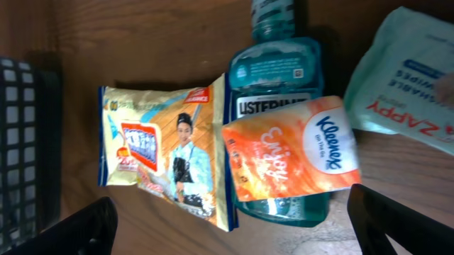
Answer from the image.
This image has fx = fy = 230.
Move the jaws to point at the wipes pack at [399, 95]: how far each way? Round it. right: 9 centimetres, then up: 4 centimetres
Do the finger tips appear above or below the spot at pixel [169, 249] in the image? above
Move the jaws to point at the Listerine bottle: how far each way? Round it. right: 3 centimetres, then up: 4 centimetres
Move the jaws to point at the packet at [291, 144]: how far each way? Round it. right: 4 centimetres, then up: 1 centimetre
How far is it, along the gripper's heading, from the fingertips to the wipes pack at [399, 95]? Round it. 5 centimetres
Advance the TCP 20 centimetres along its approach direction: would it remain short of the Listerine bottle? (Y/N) N
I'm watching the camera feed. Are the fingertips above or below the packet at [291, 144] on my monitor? below
